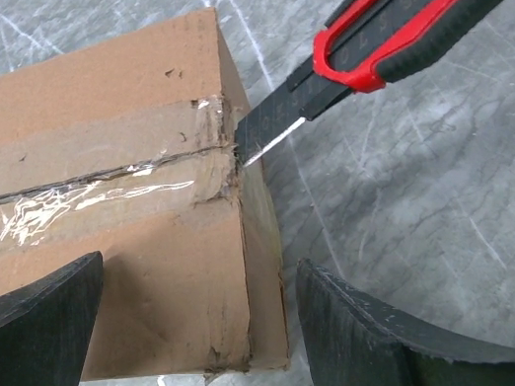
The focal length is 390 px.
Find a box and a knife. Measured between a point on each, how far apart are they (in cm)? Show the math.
Box: at (98, 147), depth ≈ 17.2 cm
Knife: at (394, 28), depth ≈ 11.4 cm
Gap across the image ≈ 10.9 cm
Depth gap = 17.2 - 11.4 = 5.8 cm
Distance = sqrt(gap across the image^2 + depth gap^2) = sqrt(10.9^2 + 5.8^2) = 12.3 cm
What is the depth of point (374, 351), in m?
0.08
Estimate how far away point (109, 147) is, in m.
0.17
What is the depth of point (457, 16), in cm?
10.4
